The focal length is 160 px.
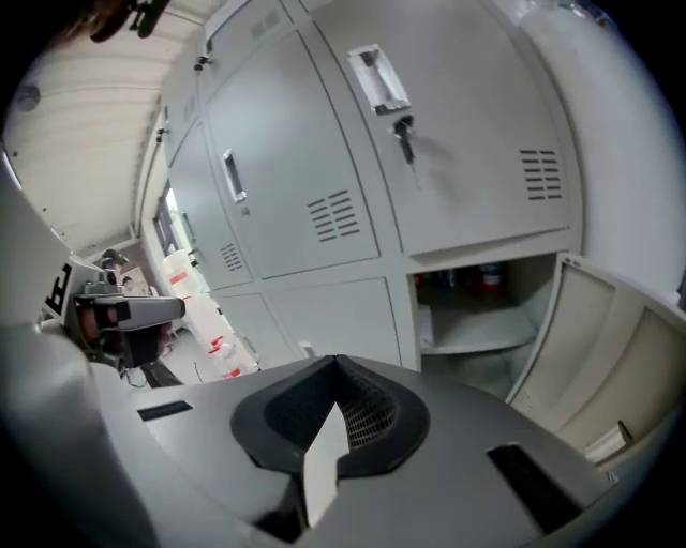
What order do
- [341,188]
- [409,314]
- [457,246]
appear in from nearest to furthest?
[457,246] < [341,188] < [409,314]

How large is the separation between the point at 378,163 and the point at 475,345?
0.40 m

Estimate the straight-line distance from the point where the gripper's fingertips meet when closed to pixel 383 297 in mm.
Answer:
162

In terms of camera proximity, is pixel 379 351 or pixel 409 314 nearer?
pixel 409 314

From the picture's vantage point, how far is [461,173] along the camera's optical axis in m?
0.14

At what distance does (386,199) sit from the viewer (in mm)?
193

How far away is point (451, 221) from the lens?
16.1cm

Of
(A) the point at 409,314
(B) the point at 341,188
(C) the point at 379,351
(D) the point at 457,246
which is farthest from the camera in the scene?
(C) the point at 379,351

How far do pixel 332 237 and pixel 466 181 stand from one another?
0.617ft

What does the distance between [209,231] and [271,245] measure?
22.8 centimetres

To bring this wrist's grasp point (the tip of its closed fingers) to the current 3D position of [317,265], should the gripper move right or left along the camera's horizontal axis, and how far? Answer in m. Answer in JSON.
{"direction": "left", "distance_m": 0.033}

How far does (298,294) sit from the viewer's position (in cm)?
31.5

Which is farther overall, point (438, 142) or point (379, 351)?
point (379, 351)

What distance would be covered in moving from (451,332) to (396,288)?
235mm

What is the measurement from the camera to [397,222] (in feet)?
0.66

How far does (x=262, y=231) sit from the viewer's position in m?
0.28

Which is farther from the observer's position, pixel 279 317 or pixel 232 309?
pixel 232 309

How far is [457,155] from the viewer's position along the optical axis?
13.1 cm

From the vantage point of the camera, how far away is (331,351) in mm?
355

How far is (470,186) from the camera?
14.0 centimetres

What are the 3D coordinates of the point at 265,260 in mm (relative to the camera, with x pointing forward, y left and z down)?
(311, 155, -27)

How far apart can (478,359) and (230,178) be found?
2.767 ft

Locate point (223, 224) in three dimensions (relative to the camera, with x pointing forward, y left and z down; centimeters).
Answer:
(31.8, 27.3, -11.4)

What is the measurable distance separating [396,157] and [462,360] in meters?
0.61

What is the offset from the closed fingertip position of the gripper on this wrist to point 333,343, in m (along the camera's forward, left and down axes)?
(0.232, 0.010, 0.099)

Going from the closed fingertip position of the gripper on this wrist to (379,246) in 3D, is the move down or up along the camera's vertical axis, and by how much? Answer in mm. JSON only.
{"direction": "up", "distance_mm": 91}

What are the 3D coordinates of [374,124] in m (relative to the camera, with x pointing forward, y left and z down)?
(0.144, -0.037, -0.169)
